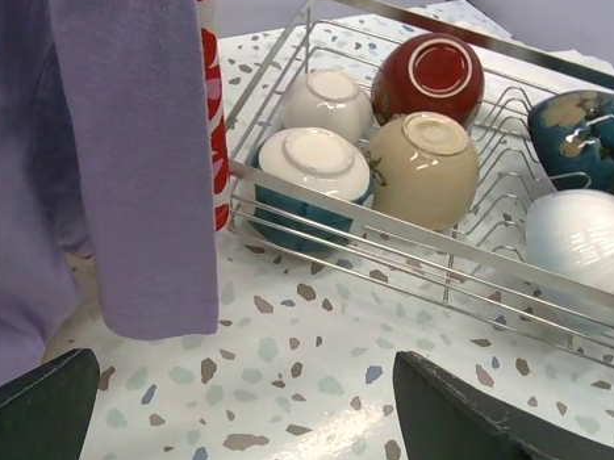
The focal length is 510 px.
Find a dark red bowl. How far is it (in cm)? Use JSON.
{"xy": [431, 72], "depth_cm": 48.7}
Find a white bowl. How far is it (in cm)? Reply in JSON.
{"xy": [324, 99], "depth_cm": 50.8}
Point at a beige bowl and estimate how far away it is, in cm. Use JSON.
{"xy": [420, 155], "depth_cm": 44.1}
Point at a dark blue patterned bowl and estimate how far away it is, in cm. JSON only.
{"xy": [593, 134], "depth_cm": 44.9}
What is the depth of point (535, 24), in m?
0.808
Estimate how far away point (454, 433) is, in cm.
10.2
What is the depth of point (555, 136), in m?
0.467
